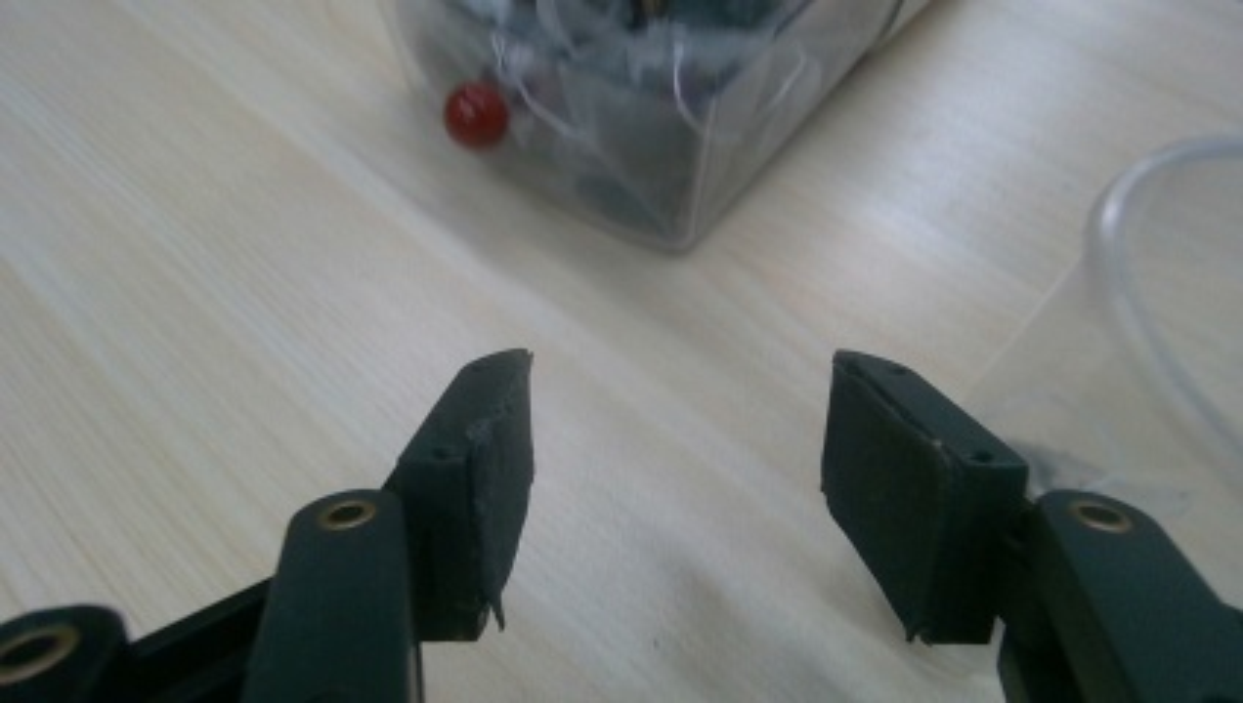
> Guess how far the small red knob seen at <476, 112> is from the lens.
It's about 165 millimeters away.
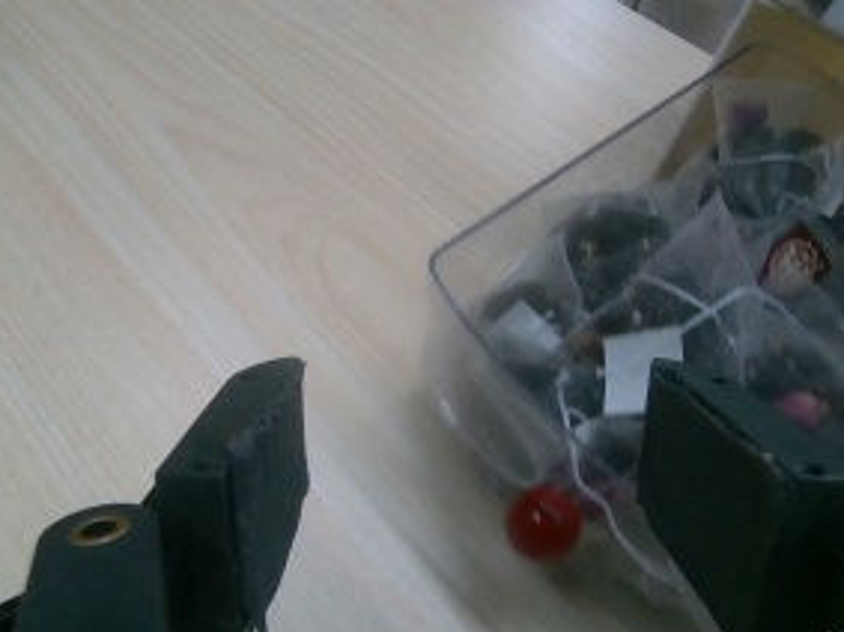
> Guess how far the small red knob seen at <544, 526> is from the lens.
It's about 143 millimeters away.
